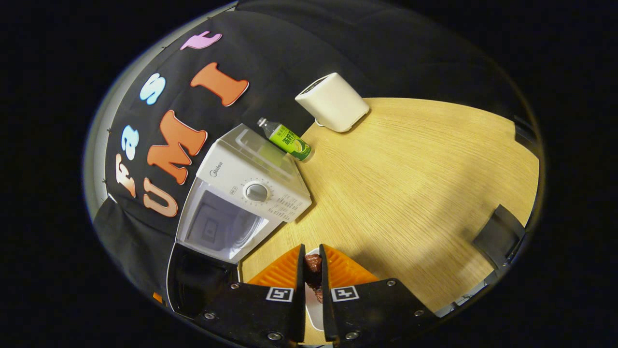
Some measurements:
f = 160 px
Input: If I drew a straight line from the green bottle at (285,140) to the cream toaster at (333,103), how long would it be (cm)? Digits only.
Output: 18.5
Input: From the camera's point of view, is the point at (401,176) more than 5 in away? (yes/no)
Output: Yes
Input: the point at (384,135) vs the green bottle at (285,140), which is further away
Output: green bottle at (285,140)
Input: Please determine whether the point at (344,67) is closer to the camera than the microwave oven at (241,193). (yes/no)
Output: No
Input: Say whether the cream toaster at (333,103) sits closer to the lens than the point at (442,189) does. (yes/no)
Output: No
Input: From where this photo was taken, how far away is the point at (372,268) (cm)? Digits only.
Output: 16.1
